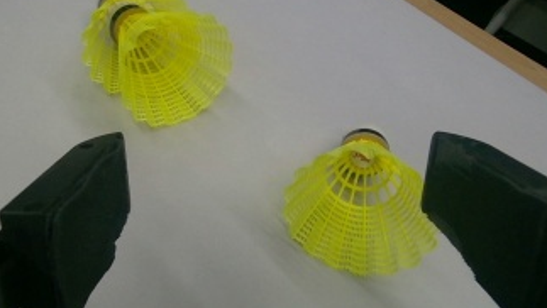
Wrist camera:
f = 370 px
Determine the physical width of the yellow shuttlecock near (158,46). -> 0.076 m
